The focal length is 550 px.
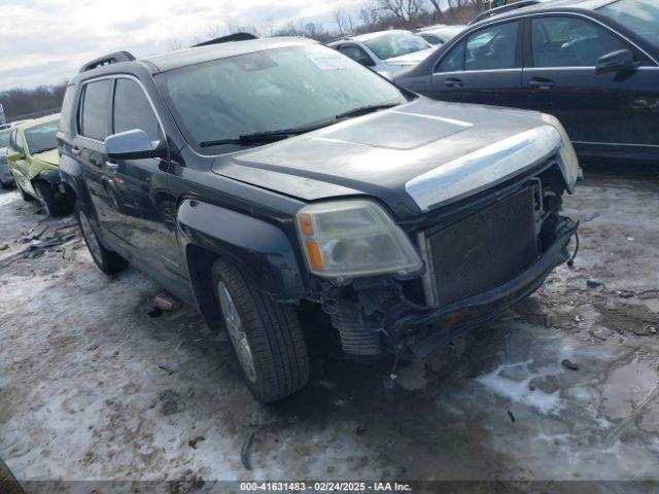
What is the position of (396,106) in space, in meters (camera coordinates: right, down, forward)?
(0.42, -0.87, 3.39)

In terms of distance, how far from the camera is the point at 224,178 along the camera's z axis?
8.69 ft

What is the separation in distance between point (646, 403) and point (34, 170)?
8668 millimetres

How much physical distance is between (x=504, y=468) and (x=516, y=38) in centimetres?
443

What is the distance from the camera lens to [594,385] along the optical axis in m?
2.62

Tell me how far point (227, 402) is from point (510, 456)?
5.00 ft

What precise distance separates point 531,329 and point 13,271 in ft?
19.2

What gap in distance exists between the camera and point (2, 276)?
250 inches

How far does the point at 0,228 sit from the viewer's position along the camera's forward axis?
898 cm

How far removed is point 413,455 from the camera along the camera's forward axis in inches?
95.3

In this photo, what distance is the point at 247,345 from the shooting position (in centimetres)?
278

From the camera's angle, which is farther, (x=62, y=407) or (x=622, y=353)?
(x=62, y=407)

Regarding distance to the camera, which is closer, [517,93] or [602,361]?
[602,361]

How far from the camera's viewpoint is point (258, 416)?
2.90m

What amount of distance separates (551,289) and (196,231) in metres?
2.27

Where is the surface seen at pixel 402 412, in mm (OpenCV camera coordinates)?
(357, 813, 2707)

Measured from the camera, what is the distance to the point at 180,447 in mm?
2789

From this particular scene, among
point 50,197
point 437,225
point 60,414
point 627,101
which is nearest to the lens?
point 437,225

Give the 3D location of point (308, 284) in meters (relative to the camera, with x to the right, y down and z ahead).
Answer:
(-0.09, 0.16, 2.29)

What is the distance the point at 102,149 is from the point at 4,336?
1882 millimetres

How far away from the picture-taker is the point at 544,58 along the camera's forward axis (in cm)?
517

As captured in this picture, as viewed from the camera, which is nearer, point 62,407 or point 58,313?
point 62,407

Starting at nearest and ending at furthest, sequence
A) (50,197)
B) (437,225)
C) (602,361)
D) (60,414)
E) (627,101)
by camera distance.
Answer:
1. (437,225)
2. (602,361)
3. (60,414)
4. (627,101)
5. (50,197)
